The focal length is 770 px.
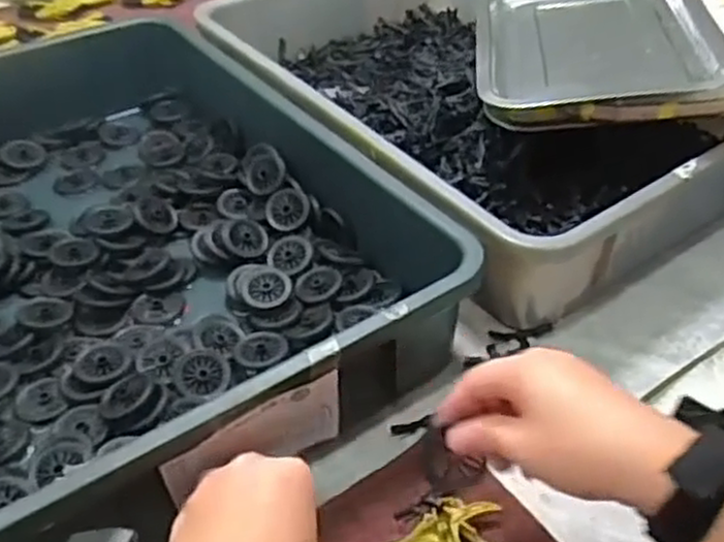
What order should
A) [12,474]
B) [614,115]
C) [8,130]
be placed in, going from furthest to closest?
[8,130] → [614,115] → [12,474]

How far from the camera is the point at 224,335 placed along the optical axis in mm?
568

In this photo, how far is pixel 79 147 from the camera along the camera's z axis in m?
0.780

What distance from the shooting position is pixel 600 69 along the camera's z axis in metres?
0.644

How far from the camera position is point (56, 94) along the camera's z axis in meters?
0.844

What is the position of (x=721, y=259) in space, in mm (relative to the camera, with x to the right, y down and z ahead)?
(309, -10, 640)

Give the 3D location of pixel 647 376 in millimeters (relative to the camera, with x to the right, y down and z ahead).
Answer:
(204, 75, 537)

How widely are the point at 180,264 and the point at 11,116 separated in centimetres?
31.1

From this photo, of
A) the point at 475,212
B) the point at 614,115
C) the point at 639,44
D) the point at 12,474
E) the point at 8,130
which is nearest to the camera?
the point at 12,474

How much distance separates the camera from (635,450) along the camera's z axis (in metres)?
0.325

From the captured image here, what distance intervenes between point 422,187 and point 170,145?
31.1 cm

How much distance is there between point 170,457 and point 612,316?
35.3 cm

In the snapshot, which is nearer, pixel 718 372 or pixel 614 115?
pixel 718 372

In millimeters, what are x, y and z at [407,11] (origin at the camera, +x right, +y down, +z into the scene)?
(57, -319, 946)

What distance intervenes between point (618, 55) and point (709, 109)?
111mm

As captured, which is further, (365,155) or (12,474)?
(365,155)

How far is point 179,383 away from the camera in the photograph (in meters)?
0.532

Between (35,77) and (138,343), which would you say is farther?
(35,77)

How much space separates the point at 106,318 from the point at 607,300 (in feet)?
1.272

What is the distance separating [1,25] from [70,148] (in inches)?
12.25

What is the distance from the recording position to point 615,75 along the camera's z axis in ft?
2.059

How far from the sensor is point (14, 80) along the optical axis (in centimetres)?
80.7

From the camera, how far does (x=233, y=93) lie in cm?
72.4
